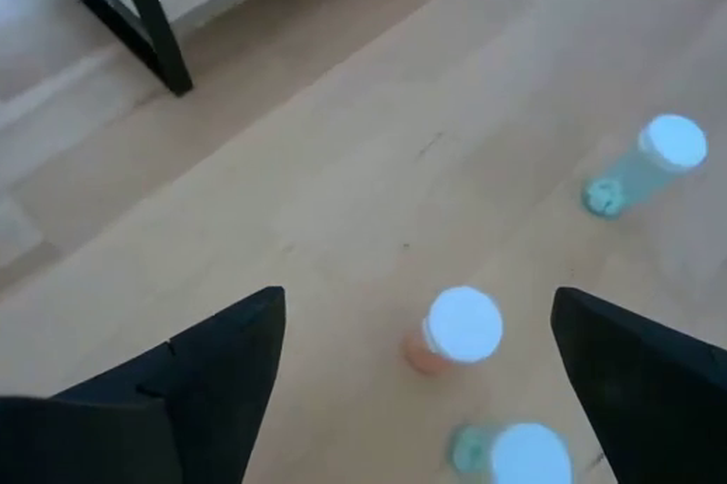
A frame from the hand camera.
> In the camera view, does sliding the white cap @ x=463, y=321 away from the bottle @ x=667, y=155 mean moving it left or right?
Left
> Tallying items from right to left across the image, does the white cap @ x=463, y=321 get tallied before the bottle @ x=667, y=155?
No
